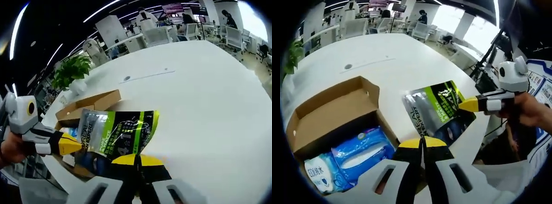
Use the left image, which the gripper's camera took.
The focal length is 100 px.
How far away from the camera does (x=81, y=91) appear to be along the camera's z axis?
71.1 cm

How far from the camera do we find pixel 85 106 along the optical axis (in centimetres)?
45.2

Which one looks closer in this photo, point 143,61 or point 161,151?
point 161,151

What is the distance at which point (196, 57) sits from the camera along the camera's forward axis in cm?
43.0

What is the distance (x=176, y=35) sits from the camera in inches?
79.74

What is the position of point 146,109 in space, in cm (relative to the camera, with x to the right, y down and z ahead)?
(3.3, 2.5, 30.9)

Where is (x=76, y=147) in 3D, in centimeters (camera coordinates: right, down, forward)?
(-11.0, 8.3, 14.3)

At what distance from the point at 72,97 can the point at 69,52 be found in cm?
605.8

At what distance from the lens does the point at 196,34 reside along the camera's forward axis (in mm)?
1800

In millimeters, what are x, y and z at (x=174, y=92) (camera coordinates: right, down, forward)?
(129, -34, 314)

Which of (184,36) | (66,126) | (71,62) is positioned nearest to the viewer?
(66,126)

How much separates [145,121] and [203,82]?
0.987 ft

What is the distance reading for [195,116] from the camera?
0.220m

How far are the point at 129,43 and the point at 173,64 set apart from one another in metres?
2.864

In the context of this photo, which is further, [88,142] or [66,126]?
[66,126]

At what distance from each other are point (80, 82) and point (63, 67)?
0.199m

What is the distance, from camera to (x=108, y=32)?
4.091 m

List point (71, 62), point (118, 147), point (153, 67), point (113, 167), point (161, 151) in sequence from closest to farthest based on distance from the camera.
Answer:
1. point (113, 167)
2. point (118, 147)
3. point (161, 151)
4. point (153, 67)
5. point (71, 62)

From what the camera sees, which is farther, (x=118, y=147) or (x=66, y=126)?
(x=66, y=126)

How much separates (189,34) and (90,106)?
2719 millimetres

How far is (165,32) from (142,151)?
205.3 cm

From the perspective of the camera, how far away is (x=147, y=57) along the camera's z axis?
669 mm

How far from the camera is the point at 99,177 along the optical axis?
0.052m
